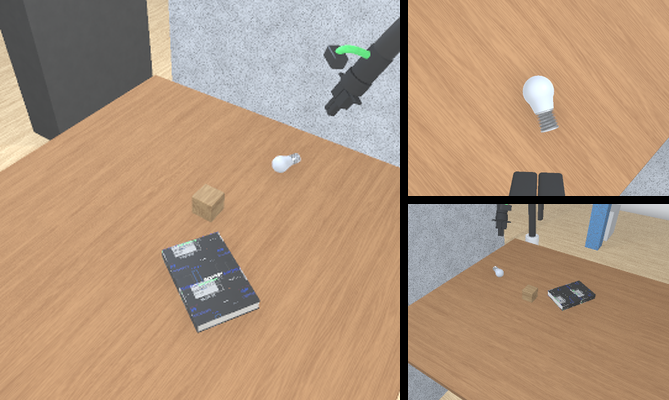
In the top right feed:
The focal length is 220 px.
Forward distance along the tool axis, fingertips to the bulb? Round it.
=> 16 cm.
